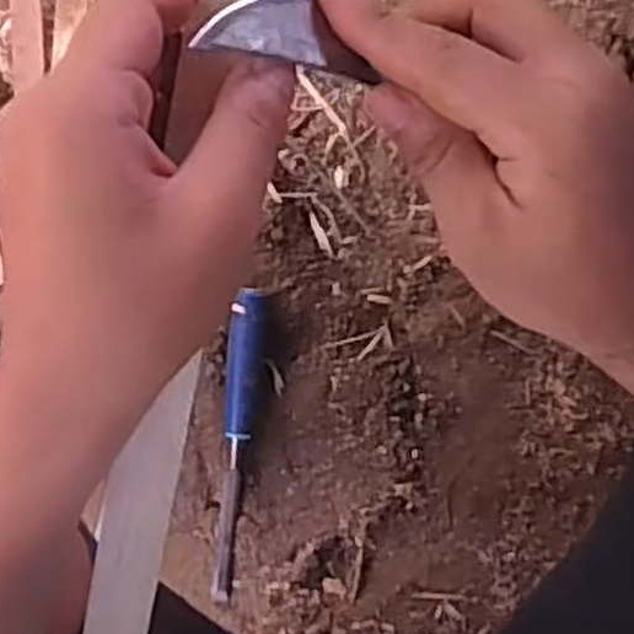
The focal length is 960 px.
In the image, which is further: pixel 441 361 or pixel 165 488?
pixel 441 361

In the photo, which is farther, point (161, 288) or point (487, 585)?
point (487, 585)

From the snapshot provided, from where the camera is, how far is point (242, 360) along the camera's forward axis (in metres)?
0.71

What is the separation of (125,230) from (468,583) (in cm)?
59.0

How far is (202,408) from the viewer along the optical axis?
2.387 feet

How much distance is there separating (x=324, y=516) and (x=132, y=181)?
1.751 feet

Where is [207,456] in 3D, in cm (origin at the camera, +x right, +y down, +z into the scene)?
(-8.3, 10.5, 71.9)

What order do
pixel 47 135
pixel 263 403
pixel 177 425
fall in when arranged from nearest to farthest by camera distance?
pixel 47 135, pixel 177 425, pixel 263 403

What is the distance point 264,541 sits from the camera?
0.73 meters

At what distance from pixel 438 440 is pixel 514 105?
0.50m

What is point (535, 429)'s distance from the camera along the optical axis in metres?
0.76

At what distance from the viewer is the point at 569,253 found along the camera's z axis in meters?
0.28

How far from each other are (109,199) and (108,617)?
0.544 ft

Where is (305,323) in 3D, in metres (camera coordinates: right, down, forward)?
(-0.009, 0.005, 0.736)

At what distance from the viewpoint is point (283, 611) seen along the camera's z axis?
2.368 ft

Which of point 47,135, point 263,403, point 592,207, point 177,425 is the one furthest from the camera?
point 263,403

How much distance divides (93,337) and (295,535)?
0.52 meters

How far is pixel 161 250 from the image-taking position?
0.24m

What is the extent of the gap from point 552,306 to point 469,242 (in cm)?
3.2

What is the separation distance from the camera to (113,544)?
326 mm

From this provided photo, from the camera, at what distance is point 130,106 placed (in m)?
0.24

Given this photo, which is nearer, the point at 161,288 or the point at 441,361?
the point at 161,288

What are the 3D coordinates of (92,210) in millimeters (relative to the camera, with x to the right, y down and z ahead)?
(-56, -26, 239)
